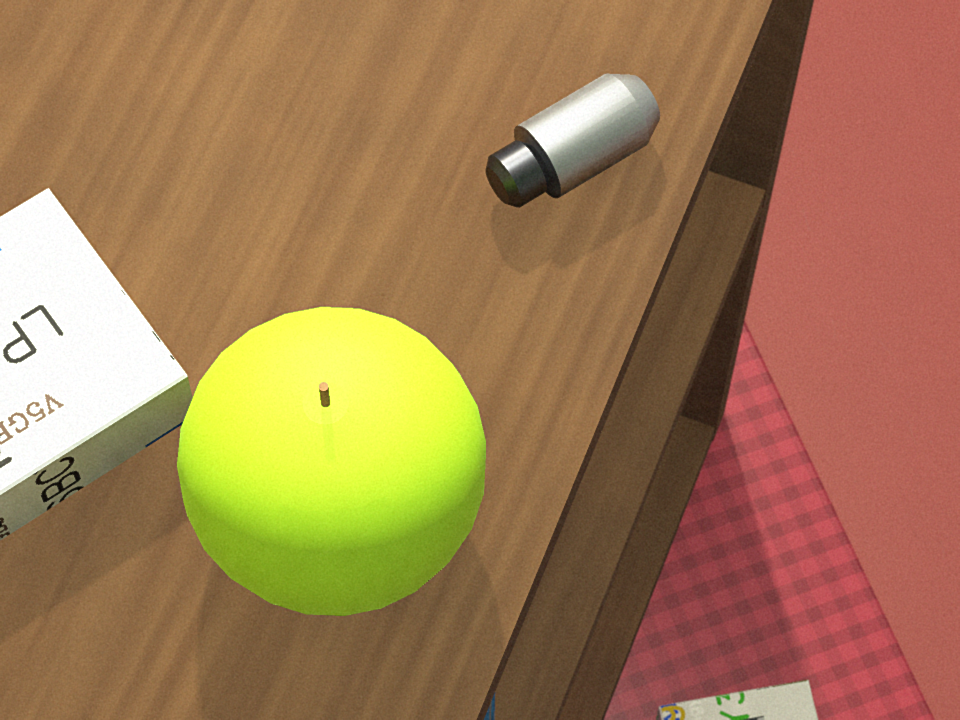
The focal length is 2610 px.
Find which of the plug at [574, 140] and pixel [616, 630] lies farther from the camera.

pixel [616, 630]

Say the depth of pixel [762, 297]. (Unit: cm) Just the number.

202.9

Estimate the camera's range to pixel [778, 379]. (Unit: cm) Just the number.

200.0

